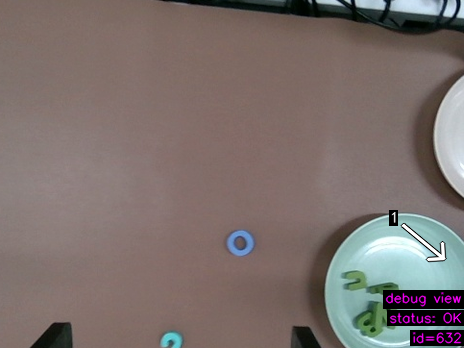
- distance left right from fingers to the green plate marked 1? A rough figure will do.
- 0.32 metres right
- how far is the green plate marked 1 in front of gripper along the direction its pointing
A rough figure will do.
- 0.31 metres
